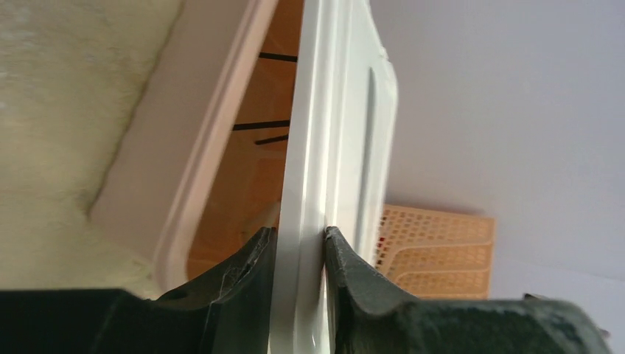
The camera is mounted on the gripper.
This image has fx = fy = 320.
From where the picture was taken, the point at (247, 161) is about 40 centimeters away.
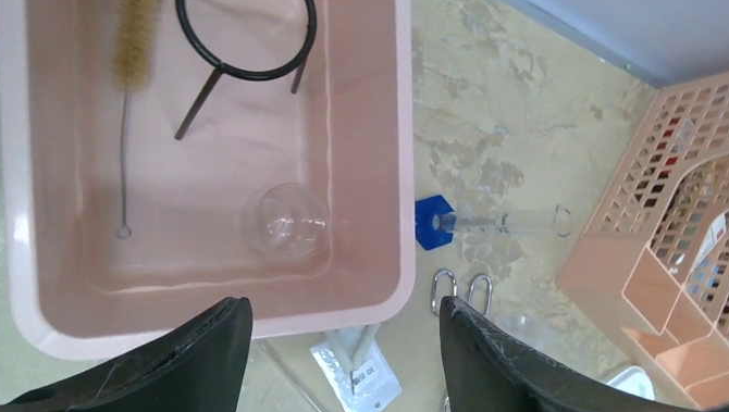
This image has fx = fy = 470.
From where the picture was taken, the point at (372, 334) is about 44 centimeters away.
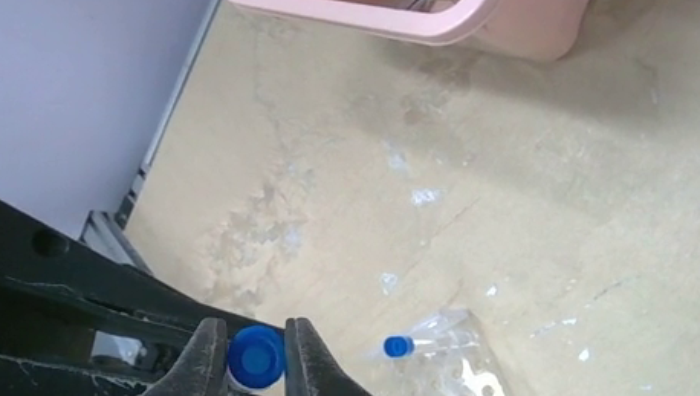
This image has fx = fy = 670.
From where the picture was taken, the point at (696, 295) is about 38 centimeters away.
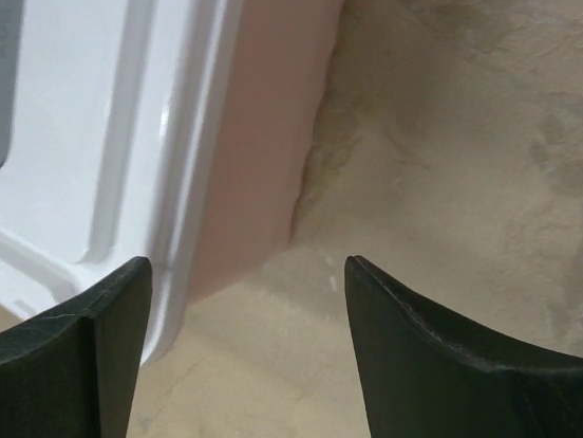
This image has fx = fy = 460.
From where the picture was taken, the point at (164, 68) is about 14 centimeters away.
